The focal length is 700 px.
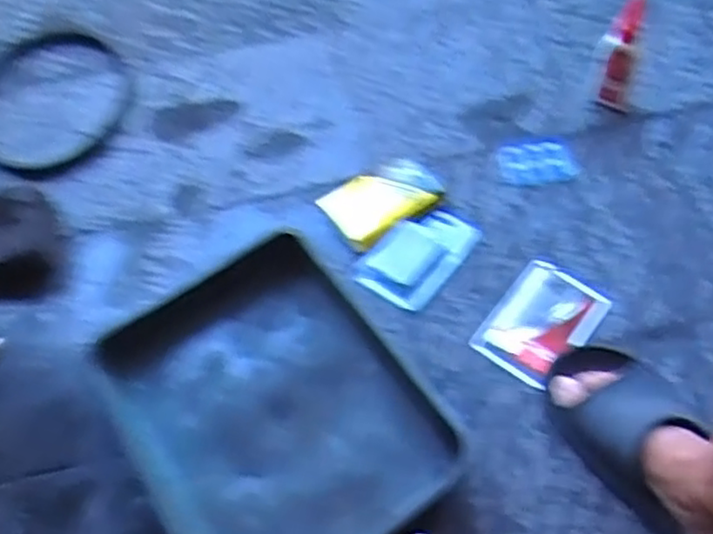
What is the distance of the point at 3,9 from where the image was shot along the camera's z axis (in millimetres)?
1158

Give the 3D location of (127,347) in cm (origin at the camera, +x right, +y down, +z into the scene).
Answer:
(-23.7, 8.4, 75.6)

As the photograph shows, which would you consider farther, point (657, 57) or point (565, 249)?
point (657, 57)

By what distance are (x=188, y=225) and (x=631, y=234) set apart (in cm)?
53.6

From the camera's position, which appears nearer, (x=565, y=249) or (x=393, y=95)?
(x=565, y=249)

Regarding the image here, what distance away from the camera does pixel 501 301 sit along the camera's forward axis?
0.770 m

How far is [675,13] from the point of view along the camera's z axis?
96.8 cm

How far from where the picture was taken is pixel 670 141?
856 millimetres

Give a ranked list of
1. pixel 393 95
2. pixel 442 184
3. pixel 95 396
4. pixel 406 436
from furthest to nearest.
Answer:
pixel 393 95 > pixel 442 184 > pixel 95 396 > pixel 406 436

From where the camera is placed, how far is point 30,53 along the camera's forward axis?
42.77 inches

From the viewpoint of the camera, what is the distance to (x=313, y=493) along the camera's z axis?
2.240ft

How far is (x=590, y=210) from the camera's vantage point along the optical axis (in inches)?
31.91

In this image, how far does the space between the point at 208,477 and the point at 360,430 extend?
15.5 cm

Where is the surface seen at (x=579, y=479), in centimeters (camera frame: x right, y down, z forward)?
(21.5, 20.5, 65.9)

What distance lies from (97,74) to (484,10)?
576 millimetres

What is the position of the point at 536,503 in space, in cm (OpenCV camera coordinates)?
(17.2, 22.5, 65.6)

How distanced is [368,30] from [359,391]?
1.867ft

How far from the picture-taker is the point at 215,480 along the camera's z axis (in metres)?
0.703

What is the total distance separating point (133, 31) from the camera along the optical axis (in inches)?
43.44

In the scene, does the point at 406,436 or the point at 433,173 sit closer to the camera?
the point at 406,436

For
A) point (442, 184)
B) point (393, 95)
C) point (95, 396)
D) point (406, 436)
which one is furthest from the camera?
point (393, 95)

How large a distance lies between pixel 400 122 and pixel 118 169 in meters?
0.375

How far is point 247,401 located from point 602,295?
1.318 ft
